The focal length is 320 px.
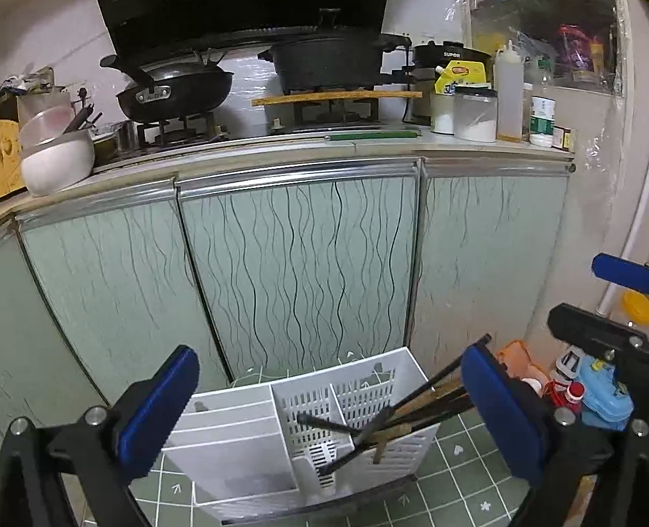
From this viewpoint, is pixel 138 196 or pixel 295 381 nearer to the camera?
pixel 295 381

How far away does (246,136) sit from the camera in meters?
0.649

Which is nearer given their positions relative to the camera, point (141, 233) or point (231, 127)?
point (141, 233)

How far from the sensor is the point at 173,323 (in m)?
0.658

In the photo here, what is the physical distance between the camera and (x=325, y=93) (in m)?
0.639

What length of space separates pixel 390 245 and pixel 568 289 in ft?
1.737

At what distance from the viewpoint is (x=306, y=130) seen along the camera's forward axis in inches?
26.27

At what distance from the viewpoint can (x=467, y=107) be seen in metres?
0.589

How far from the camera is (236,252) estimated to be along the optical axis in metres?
0.599

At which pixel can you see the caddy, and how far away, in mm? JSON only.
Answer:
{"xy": [244, 441], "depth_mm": 219}

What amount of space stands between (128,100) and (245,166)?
1.323 ft

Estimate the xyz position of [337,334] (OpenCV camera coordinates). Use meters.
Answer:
(0.030, 0.164, 0.731)

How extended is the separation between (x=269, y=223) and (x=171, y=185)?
0.197 meters

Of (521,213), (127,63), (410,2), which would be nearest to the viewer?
(127,63)

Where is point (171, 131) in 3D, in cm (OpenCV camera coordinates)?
(-43.2, -37.2, 77.3)

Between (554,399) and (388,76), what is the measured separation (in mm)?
872

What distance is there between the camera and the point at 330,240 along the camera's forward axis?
2.014ft

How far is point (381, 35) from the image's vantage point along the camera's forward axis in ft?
2.046
